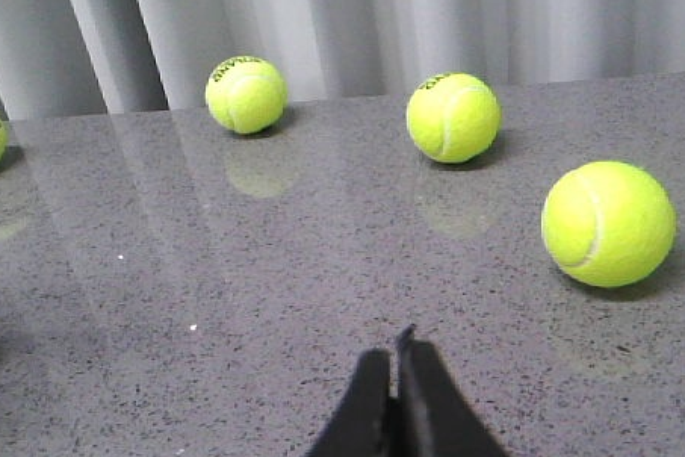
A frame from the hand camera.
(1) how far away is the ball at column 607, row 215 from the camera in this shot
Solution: 36.7 cm.
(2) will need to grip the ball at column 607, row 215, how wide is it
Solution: 6.5 cm.
